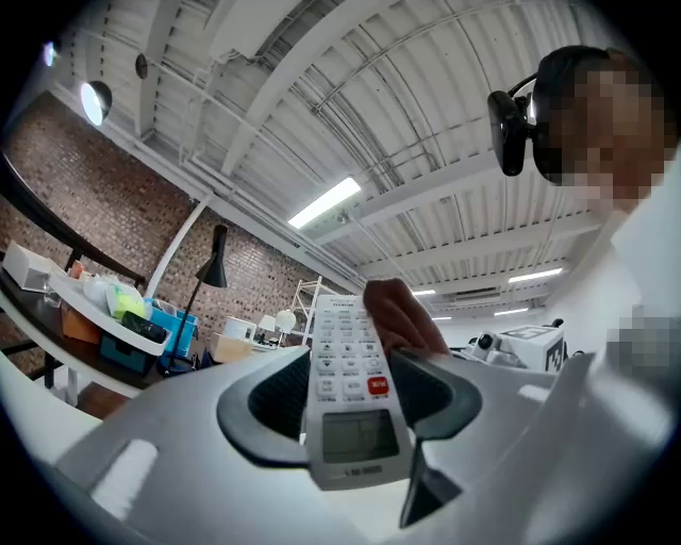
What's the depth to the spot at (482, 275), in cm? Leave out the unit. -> 332.8
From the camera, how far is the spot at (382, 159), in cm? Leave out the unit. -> 171.1
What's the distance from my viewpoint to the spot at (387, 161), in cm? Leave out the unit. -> 172.0
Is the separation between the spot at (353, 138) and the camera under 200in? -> yes
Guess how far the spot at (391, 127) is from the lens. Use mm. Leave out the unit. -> 1358
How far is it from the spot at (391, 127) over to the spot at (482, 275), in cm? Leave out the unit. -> 393.1
